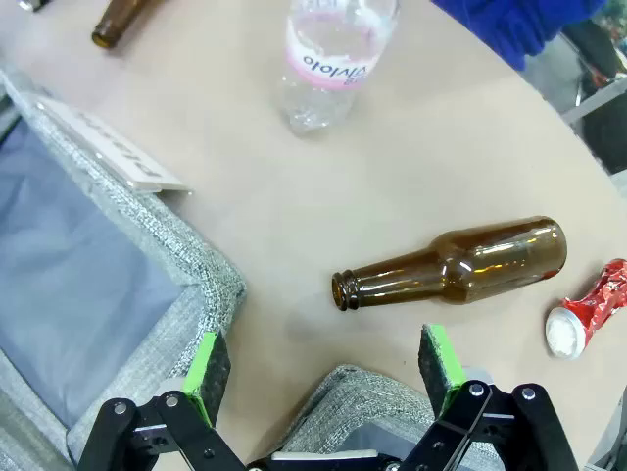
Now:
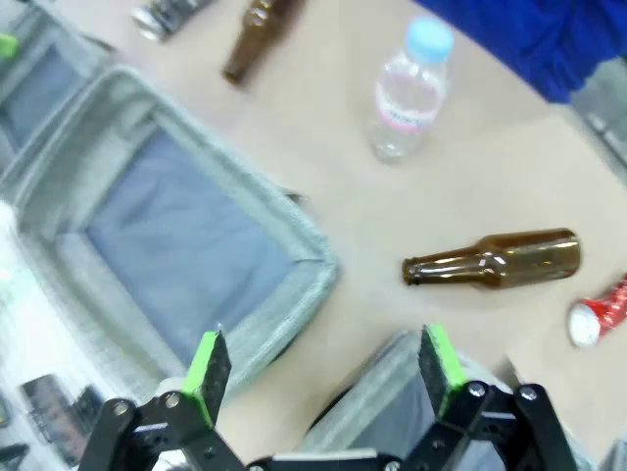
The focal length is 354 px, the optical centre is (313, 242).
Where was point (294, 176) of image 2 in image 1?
[177, 164]
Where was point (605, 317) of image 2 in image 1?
[591, 321]
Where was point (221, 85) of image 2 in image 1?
[93, 52]
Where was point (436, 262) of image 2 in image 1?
[379, 275]
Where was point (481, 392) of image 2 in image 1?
on the gripper
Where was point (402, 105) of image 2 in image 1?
[326, 50]
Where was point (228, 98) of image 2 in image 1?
[100, 66]
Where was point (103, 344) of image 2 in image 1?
out of view
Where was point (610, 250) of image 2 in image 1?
[588, 239]
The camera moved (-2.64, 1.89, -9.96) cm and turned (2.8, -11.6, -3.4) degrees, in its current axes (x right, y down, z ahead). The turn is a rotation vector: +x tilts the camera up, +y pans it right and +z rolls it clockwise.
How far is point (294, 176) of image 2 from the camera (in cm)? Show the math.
Match in image 1: (177, 164)
Lens distortion: too large to triangulate
Depth by eye: about 36.8 cm
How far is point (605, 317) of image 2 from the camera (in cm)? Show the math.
Match in image 1: (591, 321)
Lens distortion: too large to triangulate
Depth by eye: about 28.4 cm
